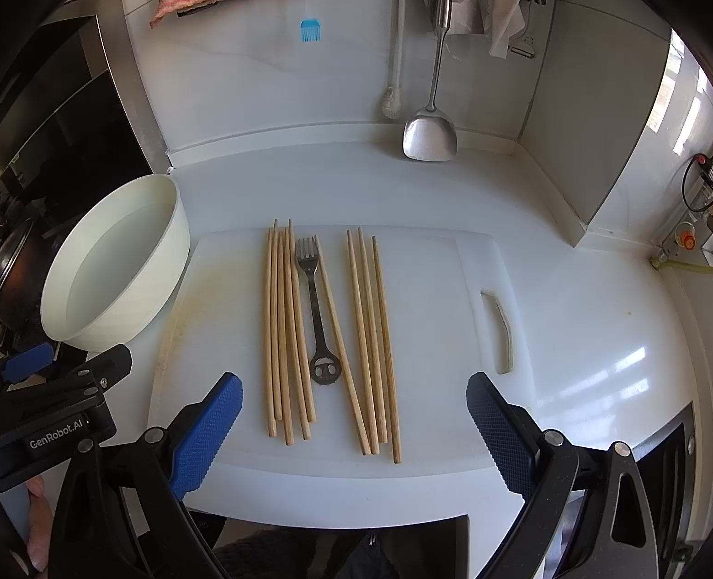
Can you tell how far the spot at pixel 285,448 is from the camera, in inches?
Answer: ~8.0 inches.
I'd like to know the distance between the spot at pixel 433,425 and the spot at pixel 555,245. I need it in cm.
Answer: ~33.0 centimetres.
